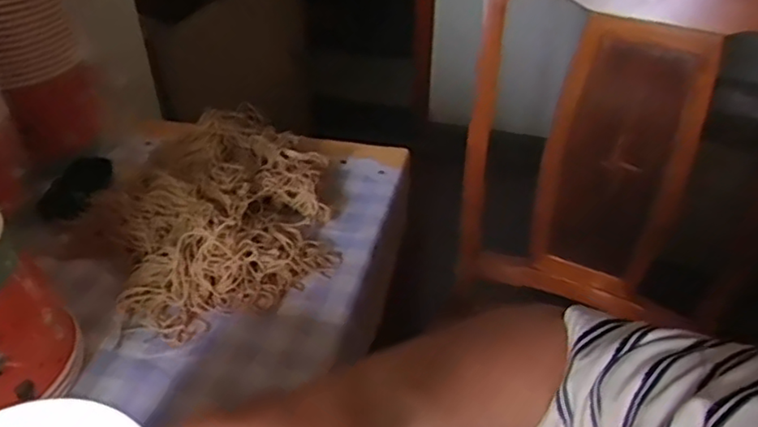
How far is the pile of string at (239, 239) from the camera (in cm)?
68.6
